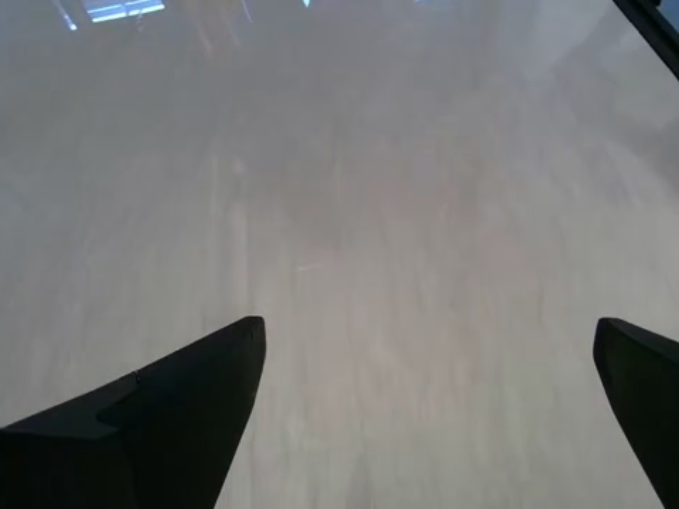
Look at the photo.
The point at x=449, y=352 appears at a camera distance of 18.7 cm.
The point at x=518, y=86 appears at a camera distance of 26.7 cm.
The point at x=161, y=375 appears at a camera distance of 7.6 cm.
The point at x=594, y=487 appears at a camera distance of 15.1 cm.
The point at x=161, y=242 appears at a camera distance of 24.9 cm.
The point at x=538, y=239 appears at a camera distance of 20.9 cm.
